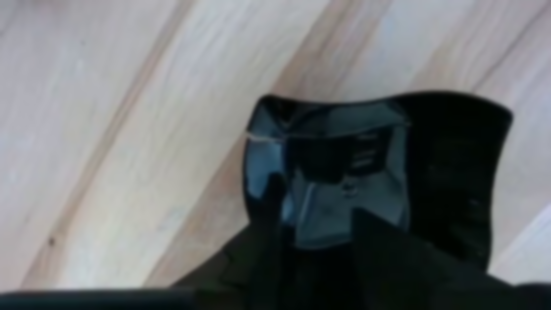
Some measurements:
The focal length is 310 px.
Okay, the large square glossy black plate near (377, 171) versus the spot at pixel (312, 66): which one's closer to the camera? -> large square glossy black plate near (377, 171)
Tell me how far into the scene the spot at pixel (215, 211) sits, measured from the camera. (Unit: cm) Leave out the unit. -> 14.1
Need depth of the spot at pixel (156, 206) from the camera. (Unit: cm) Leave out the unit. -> 13.9
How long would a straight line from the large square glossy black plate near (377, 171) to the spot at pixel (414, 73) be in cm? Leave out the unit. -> 5.1
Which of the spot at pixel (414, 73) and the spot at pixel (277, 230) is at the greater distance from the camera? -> spot at pixel (414, 73)
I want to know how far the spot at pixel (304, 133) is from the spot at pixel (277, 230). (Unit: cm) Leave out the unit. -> 3.3
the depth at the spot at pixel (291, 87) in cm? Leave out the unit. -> 12.9
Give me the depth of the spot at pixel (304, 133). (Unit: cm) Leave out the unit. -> 10.3
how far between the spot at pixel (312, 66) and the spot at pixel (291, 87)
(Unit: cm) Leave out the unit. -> 1.2
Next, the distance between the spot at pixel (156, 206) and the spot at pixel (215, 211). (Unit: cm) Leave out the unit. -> 2.6
